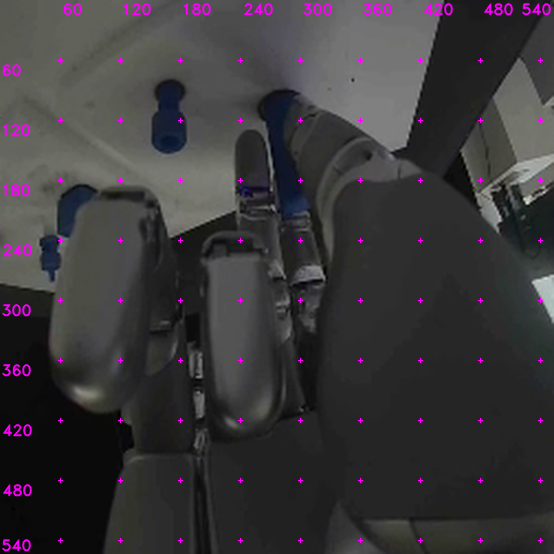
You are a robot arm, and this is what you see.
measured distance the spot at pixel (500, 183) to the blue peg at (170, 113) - 1.86 m
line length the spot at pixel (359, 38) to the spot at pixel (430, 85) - 0.07 m
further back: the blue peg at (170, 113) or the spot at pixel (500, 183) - the spot at pixel (500, 183)
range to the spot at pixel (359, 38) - 0.11 m
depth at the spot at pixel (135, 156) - 0.14 m
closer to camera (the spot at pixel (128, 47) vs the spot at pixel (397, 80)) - the spot at pixel (128, 47)
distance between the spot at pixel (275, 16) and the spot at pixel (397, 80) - 0.09 m
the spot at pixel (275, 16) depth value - 0.09 m
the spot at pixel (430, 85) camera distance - 0.15 m
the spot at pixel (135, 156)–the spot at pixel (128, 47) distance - 0.06 m
